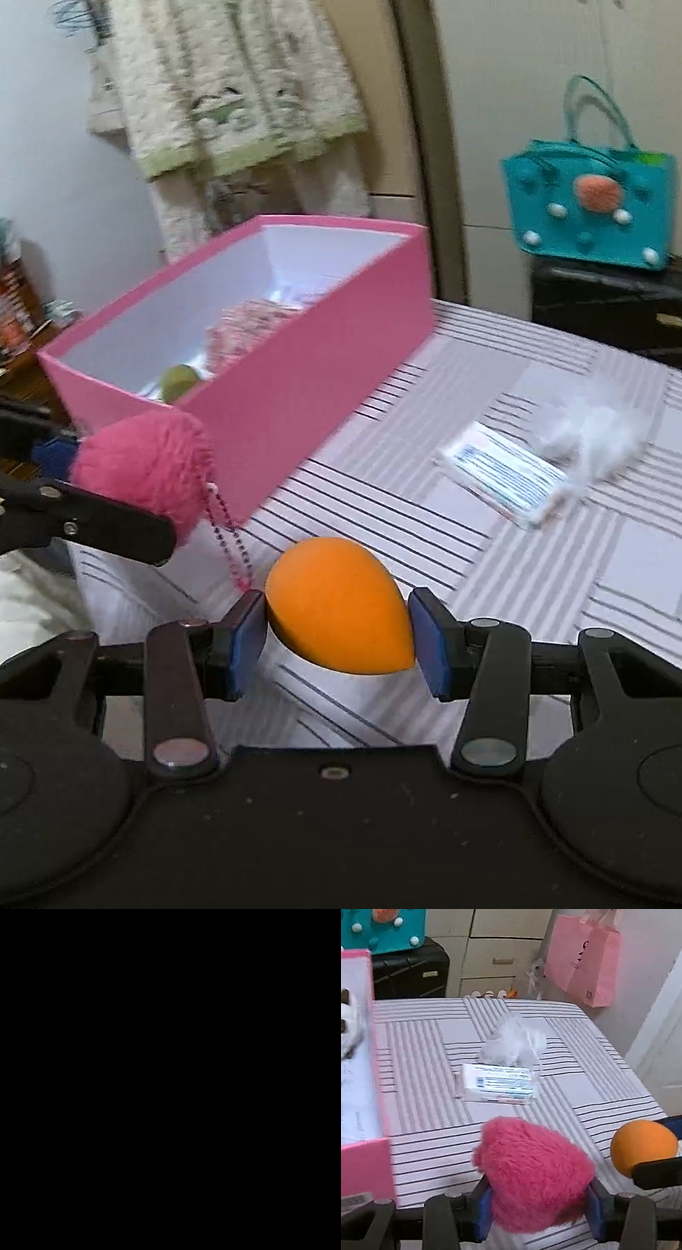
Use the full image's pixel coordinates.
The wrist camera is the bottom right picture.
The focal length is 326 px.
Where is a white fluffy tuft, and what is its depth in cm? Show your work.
Position in the image: (513, 1044)
Edge pixels: (490, 1035), (541, 1055)
Apparent size = √((541 − 490)² + (1055 − 1035)²) = 55 px
Physical size ≈ 6.7 cm
Depth = focal length × physical size / apparent size = 326 × 6.7 / 55 = 39.7 cm
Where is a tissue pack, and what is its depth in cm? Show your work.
Position in the image: (496, 1088)
Edge pixels: (496, 1102), (498, 1066)
Apparent size = √((498 − 496)² + (1102 − 1066)²) = 36 px
Physical size ≈ 4.1 cm
Depth = focal length × physical size / apparent size = 326 × 4.1 / 36 = 37.1 cm
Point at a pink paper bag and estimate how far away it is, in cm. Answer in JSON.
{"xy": [583, 960], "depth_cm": 99.7}
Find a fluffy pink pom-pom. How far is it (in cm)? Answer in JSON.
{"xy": [534, 1177], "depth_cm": 13.0}
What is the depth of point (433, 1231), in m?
0.082
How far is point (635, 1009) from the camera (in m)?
0.943
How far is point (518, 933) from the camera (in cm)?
119.7
